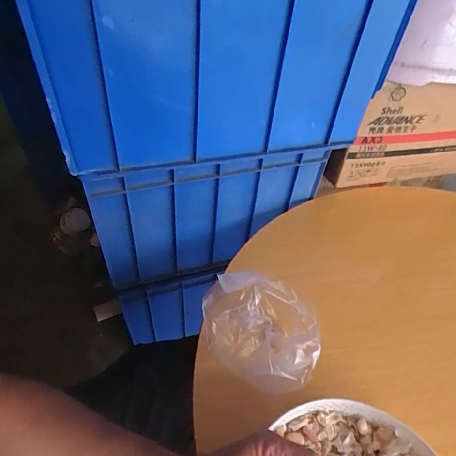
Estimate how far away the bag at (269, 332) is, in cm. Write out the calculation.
Opposite edges: (262, 274), (262, 391)
Real span ≈ 15.4 cm
Apparent span = 391 − 274 = 117 px
Focal length ≈ 360 px
Distance from the camera = focal length × real span ÷ apparent span = 360 × 15.4 ÷ 117 = 47.4 cm
